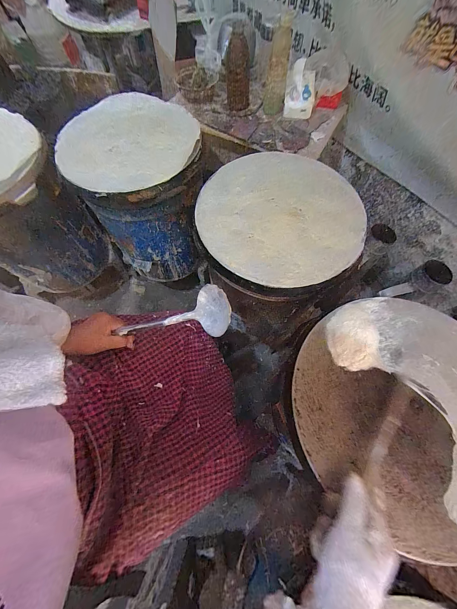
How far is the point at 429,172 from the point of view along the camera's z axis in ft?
2.398

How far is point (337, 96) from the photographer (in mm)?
754

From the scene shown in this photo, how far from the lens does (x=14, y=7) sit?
1598 mm

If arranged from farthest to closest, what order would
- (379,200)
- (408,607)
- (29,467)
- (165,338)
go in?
(379,200), (165,338), (408,607), (29,467)

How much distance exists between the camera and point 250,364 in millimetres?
1091

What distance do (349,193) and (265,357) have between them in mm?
724

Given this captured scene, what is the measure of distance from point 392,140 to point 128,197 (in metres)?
0.845

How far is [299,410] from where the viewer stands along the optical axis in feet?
1.322

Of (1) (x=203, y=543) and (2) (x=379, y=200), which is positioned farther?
(2) (x=379, y=200)

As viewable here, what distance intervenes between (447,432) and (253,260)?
42.2 centimetres

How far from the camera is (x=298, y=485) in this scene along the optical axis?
34.22 inches

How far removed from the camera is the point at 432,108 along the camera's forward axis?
2.136ft

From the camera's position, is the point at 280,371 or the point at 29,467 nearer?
the point at 29,467

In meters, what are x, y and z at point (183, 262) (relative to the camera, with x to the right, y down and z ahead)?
(-0.173, -0.163, 0.927)

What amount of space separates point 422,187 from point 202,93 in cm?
79.4

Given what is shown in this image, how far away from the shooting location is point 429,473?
362mm

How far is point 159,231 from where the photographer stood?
0.732 metres

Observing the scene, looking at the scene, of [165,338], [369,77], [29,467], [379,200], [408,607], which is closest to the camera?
[29,467]

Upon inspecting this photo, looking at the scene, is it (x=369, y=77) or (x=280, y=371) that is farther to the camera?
(x=280, y=371)

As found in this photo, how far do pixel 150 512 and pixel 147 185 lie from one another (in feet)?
2.139

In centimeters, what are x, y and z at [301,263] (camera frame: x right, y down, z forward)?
(14.9, -8.4, 49.1)

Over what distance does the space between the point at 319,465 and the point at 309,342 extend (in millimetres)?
190

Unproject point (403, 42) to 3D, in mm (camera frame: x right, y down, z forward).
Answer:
(461, -691, 618)
